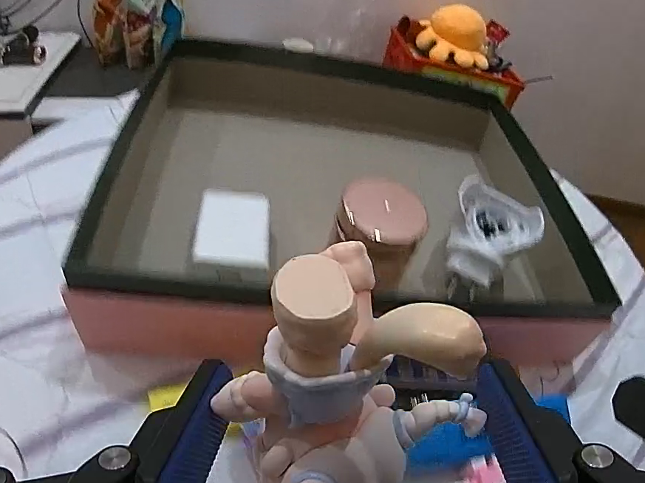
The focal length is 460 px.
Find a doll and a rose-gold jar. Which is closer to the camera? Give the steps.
Doll: at (331, 447), depth: about 9.1 cm
Rose-gold jar: at (380, 213), depth: about 22.7 cm
Depths: 9.1 < 22.7
Closer to the camera: doll
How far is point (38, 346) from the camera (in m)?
0.182
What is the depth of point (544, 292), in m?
0.294
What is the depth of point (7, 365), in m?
0.169
